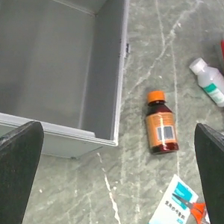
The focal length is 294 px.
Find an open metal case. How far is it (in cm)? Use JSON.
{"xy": [40, 55], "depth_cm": 42.7}
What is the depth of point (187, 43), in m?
0.600
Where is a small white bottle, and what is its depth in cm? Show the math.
Pixel: (212, 81)
Endpoints: (203, 90), (221, 74)
Span in the image = sqrt((221 - 203)^2 + (90 - 74)^2) = 24 px
True span ≈ 4.6 cm
Depth = focal length * true span / span in the image = 294 * 4.6 / 24 = 56.3 cm
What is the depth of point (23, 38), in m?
0.422
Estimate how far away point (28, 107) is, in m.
0.395
